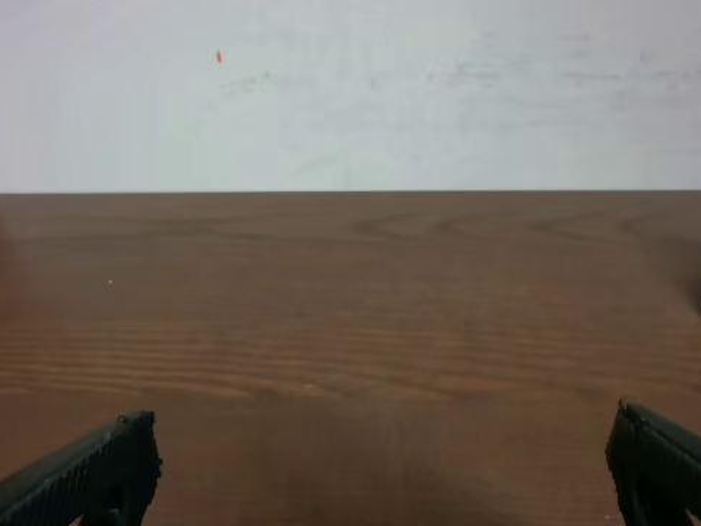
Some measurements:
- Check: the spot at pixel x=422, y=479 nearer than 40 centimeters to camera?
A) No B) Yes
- B) Yes
